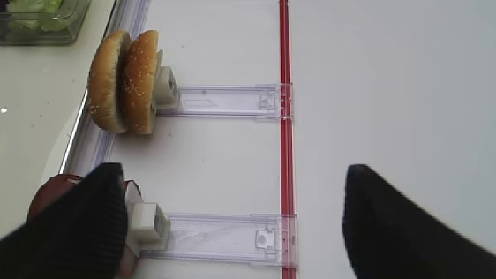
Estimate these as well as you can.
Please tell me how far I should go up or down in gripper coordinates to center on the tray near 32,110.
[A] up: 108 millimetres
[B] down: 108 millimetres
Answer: B
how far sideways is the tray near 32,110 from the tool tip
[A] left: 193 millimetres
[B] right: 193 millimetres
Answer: A
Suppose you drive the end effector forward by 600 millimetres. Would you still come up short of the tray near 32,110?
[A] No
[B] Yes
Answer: A
